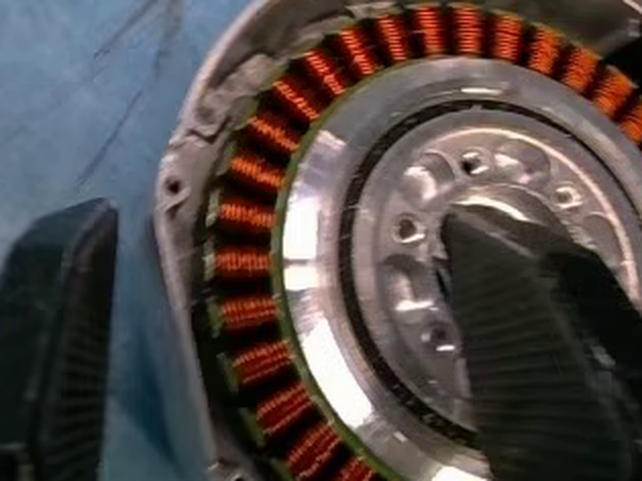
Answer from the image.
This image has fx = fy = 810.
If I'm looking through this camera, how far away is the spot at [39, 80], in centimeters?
12.5 centimeters

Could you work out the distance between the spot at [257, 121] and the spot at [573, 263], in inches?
1.8 inches

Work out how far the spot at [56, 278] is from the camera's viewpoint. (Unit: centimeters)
7.6 centimeters

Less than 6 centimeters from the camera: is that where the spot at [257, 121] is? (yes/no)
no

